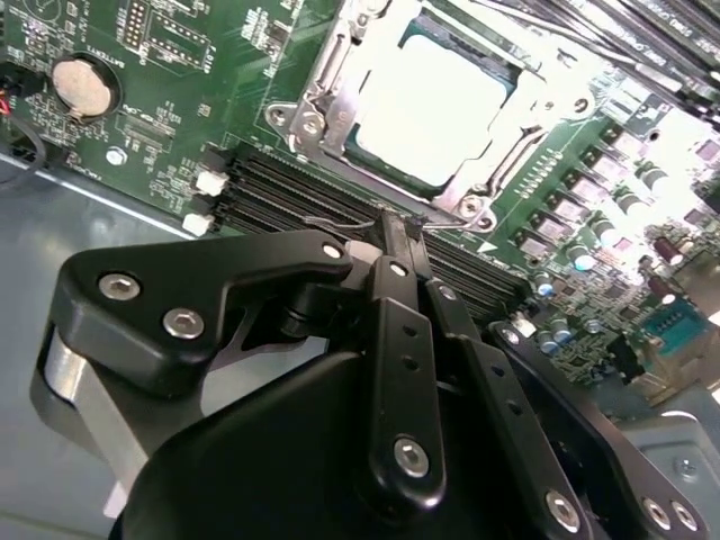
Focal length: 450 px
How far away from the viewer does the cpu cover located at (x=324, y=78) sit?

15.2 cm

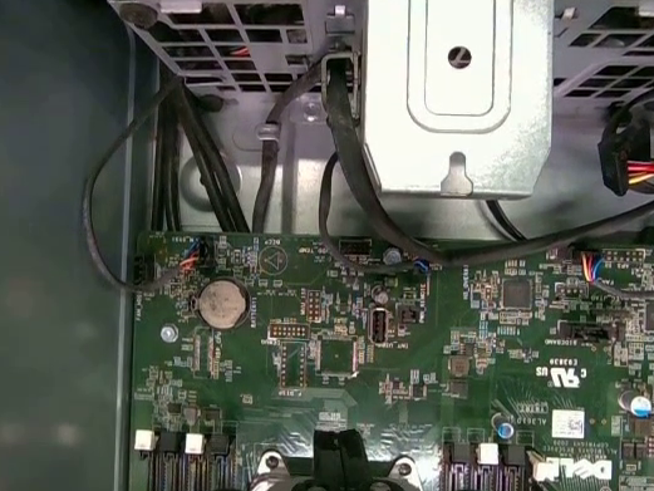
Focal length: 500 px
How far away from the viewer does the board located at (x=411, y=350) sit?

21.0 cm

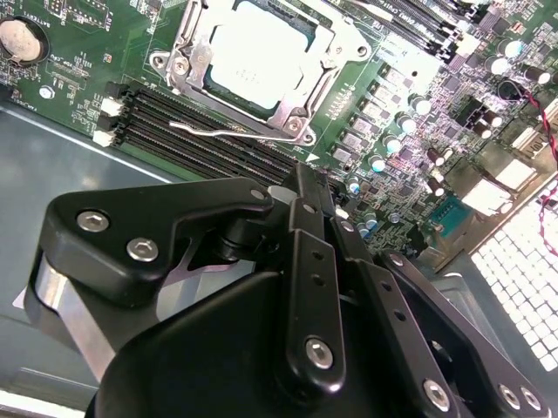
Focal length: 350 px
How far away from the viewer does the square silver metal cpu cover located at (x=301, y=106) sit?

19.2 cm

